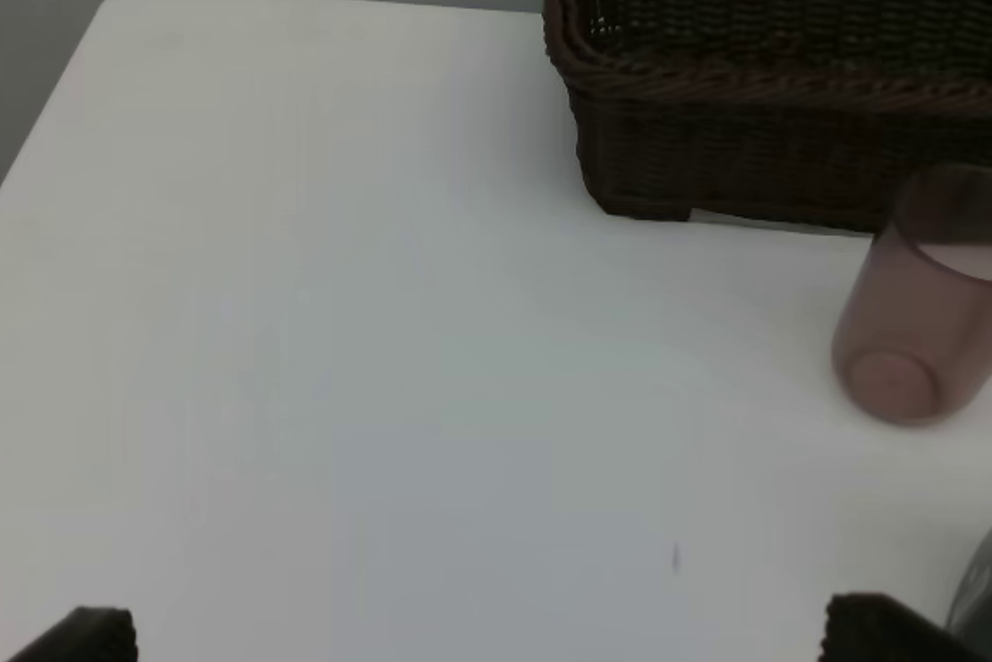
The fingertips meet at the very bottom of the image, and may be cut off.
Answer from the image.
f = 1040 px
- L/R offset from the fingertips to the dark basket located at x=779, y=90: Right by 139 mm.
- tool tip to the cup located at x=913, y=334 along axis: 287 mm.
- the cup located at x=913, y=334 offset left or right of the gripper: Right by 182 mm.
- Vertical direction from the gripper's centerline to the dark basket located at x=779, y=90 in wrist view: Up.
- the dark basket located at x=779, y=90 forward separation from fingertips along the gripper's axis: 356 mm.
